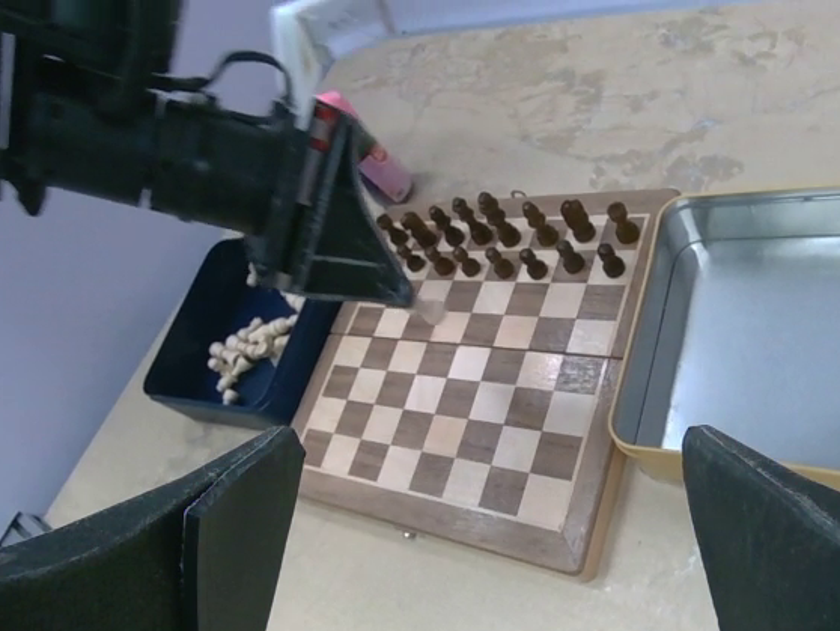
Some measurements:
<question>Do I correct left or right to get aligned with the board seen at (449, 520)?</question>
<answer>Left.</answer>
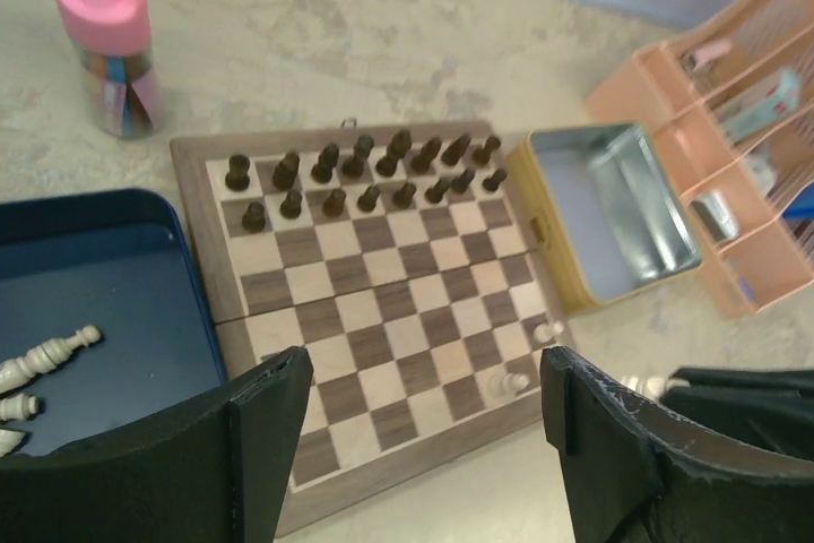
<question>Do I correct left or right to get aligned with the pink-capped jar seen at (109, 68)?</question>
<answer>Left.</answer>
